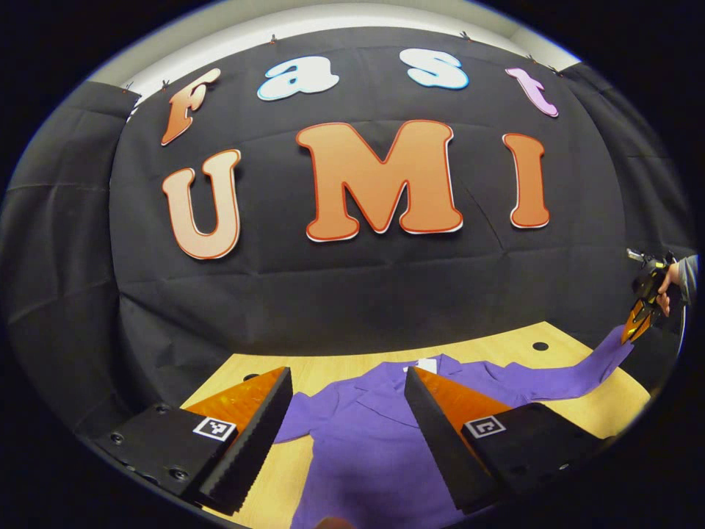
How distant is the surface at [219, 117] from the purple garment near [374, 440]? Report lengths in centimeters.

98.1 centimeters

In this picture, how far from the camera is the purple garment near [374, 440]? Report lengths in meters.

0.332 meters

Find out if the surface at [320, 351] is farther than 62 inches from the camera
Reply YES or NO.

NO

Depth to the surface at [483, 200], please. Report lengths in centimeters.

50.4 centimeters

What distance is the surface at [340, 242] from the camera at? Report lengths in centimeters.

56.4 centimeters

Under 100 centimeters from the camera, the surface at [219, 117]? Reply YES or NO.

YES

